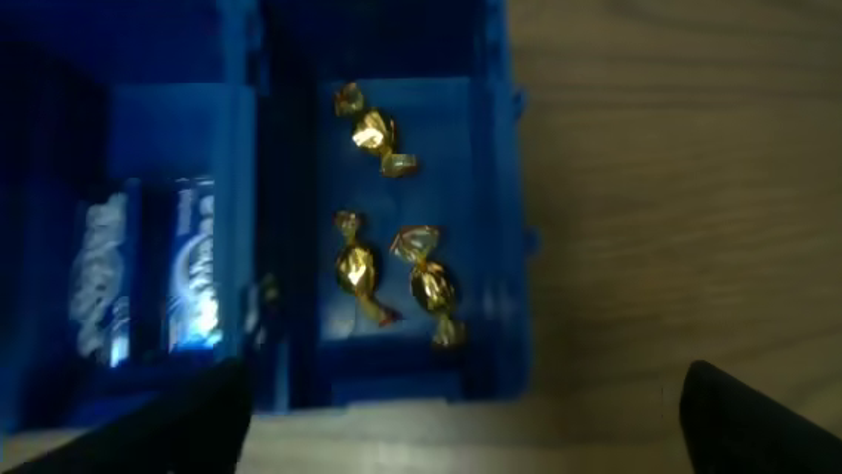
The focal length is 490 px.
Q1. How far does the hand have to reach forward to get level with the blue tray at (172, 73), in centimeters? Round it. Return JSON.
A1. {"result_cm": 16}

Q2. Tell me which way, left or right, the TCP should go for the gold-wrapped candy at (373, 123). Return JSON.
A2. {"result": "left"}

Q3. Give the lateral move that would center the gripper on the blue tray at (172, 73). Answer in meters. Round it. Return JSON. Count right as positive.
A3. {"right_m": -0.15}

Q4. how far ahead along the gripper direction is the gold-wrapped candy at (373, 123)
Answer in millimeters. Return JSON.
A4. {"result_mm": 158}

